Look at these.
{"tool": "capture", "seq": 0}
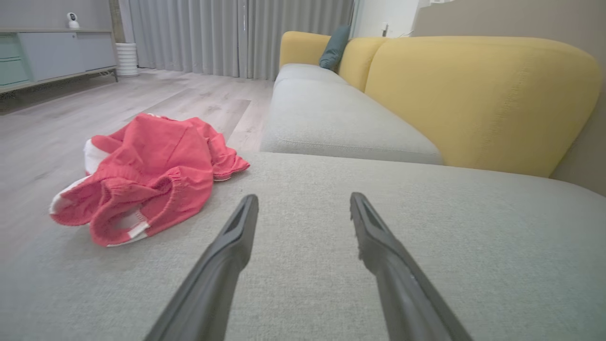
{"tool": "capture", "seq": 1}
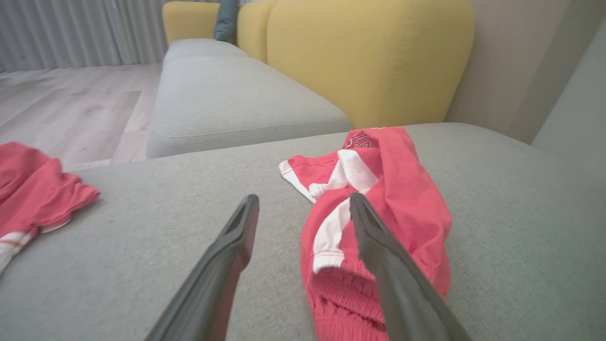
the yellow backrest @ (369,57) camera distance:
2.1 ft
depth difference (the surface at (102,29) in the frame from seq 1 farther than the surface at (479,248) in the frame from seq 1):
7.7 ft
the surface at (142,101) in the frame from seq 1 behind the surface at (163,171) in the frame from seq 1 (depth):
4.5 ft
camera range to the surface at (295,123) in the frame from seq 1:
2.0 ft
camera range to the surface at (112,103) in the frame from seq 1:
5.4 ft
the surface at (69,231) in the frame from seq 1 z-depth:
0.7 ft
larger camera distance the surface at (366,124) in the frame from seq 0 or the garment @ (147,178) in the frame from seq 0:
the surface at (366,124) in the frame from seq 0
